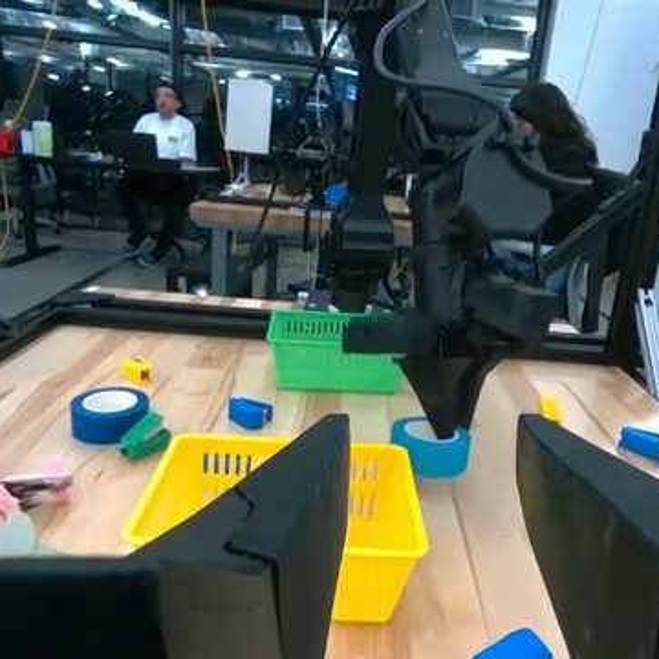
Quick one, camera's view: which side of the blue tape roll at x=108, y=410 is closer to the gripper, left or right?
right

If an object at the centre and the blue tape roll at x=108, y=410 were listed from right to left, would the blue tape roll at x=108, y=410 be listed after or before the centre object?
after

